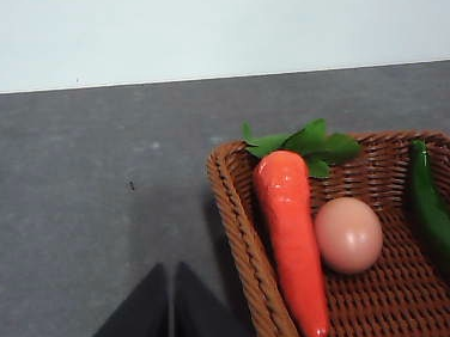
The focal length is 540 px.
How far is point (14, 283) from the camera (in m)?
0.380
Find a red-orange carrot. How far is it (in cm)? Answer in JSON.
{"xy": [280, 173], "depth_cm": 37.1}
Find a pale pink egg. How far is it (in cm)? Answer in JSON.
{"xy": [347, 227], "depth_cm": 34.4}
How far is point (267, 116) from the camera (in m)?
0.633
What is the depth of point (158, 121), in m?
0.635
